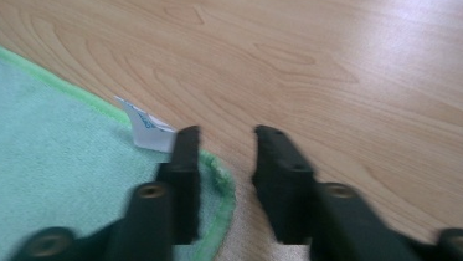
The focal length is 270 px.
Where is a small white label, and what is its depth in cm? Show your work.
Location: (148, 129)
Opposite edges: (133, 141), (148, 114)
Span in pixels = √((148 − 133)² + (141 − 114)²) = 31 px
True span ≈ 1.5 cm
Depth = focal length × true span ÷ span in pixels = 270 × 1.5 ÷ 31 = 13.1 cm
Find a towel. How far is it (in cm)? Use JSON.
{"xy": [36, 189], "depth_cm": 11.8}
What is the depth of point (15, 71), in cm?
15.6
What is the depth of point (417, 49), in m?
0.16
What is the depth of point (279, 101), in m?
0.14
